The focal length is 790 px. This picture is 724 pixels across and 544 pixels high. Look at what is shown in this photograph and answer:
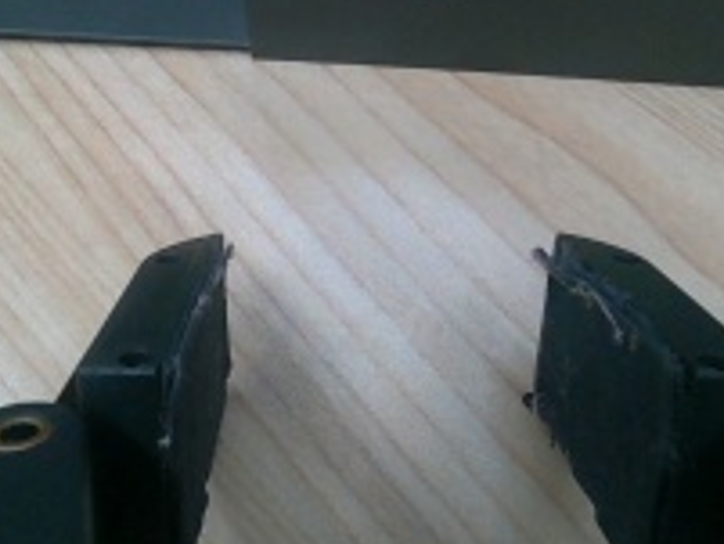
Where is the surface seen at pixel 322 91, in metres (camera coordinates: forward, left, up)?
(0.140, 0.007, 0.032)

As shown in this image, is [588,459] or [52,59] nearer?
[588,459]

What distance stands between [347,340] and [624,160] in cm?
5.7

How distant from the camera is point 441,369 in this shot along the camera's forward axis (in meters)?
0.113

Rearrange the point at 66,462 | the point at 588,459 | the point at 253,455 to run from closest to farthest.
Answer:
1. the point at 66,462
2. the point at 588,459
3. the point at 253,455

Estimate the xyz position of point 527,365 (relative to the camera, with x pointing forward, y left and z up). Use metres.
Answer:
(0.114, -0.023, -0.013)

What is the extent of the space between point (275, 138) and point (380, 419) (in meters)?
0.053

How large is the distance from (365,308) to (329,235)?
0.046 feet

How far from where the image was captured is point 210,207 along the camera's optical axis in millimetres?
127

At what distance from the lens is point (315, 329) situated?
4.57 inches

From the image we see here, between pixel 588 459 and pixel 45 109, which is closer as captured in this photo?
pixel 588 459

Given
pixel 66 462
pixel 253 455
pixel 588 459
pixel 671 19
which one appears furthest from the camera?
pixel 671 19

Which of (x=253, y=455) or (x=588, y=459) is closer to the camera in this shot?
(x=588, y=459)

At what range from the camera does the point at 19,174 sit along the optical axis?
0.426ft

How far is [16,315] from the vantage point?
0.382ft

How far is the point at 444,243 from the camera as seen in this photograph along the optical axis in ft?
0.407

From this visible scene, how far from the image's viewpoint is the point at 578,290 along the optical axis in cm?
8.2

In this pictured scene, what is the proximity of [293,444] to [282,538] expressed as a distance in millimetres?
12

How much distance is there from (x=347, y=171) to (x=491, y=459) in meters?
0.052

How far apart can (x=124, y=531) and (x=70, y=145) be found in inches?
3.26

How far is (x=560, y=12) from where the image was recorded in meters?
0.129

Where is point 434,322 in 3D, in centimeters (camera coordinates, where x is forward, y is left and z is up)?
(11.7, -1.0, -0.7)

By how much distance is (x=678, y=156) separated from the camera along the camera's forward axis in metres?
0.133
